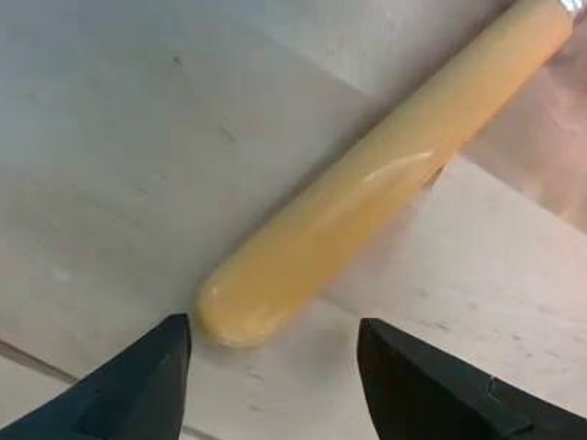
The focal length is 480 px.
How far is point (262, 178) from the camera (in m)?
0.101
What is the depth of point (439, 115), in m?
0.098
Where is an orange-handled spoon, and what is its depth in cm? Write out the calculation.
Position in the image: (389, 186)
Opposite edges: (363, 137), (415, 195)
Span in the image = sqrt((415 - 363)^2 + (195 - 137)^2) = 78 px
True span: about 1.7 cm
Distance from the camera = focal length * true span / span in the image = 480 * 1.7 / 78 = 10.5 cm
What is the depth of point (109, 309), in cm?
10.3
